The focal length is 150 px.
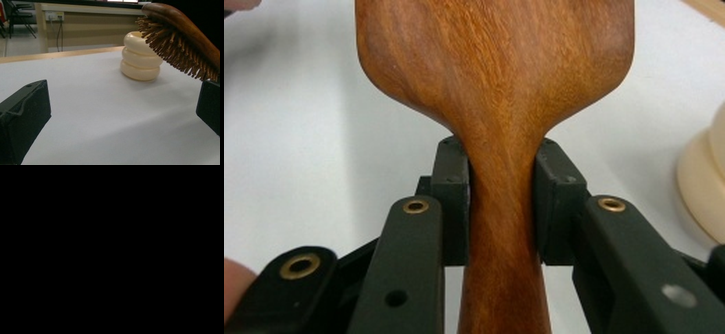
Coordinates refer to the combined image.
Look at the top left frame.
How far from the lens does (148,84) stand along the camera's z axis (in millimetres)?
359

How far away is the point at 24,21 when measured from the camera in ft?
10.057

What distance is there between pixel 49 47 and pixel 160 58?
145.5 cm

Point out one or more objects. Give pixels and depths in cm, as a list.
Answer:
- cup (140, 58): 33.7 cm
- hairbrush (184, 38): 14.5 cm

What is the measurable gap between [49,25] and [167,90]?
143.6 centimetres

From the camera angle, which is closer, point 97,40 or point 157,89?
point 157,89

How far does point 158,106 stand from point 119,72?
0.149 m

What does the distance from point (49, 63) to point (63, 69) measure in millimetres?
53

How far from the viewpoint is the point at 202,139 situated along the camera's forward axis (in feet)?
0.753

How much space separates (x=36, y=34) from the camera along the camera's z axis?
3167mm

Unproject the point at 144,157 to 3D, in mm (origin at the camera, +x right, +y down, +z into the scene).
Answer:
(44, 97, 193)

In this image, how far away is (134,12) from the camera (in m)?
1.663

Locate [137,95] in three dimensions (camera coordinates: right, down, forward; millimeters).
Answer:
(57, 27, 316)

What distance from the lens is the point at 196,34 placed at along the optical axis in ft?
0.451

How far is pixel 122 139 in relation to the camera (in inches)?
8.45

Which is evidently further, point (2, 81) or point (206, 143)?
point (2, 81)

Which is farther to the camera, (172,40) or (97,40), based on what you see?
(97,40)

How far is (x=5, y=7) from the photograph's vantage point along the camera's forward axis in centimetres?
341.5
